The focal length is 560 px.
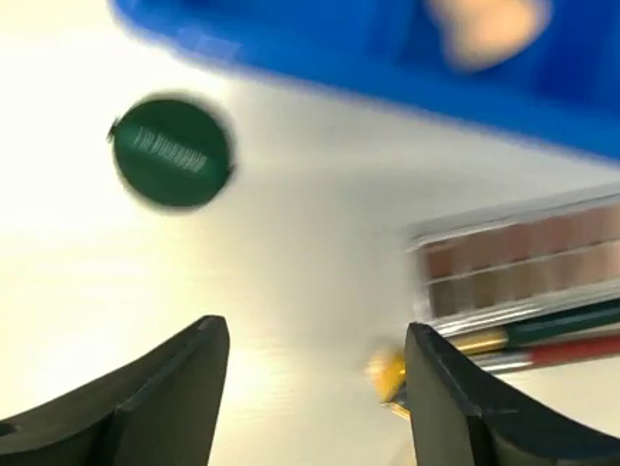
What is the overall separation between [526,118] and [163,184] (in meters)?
0.153

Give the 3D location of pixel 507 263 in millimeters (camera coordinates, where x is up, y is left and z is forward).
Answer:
(-15, -101, 284)

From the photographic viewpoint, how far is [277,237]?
27.1cm

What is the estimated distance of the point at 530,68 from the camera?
264mm

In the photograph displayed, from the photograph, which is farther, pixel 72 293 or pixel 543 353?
pixel 543 353

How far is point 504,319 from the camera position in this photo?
11.42 inches

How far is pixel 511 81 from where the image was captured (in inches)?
10.39

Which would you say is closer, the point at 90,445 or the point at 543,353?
the point at 90,445

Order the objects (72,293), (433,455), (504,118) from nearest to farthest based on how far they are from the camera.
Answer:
(433,455)
(504,118)
(72,293)

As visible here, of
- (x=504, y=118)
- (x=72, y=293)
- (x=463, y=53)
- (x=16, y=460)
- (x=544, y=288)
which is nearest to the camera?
(x=16, y=460)

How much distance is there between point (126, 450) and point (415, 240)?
21.3 cm

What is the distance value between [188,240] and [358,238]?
0.081 meters

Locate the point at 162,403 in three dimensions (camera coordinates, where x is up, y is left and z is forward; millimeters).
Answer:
(-30, 26, 99)

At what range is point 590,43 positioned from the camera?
267 millimetres

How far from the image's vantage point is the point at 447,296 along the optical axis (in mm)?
283

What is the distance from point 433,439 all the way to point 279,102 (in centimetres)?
18.8

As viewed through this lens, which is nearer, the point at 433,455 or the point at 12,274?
the point at 433,455

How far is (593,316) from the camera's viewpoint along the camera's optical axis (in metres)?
0.289

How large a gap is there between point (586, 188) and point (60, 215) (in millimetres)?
256

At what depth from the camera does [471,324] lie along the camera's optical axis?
0.288 meters

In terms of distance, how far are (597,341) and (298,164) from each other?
18.7 centimetres

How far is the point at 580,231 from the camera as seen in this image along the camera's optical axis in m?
0.285

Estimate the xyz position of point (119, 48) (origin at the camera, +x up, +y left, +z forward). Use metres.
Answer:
(0.079, 0.081, 0.249)
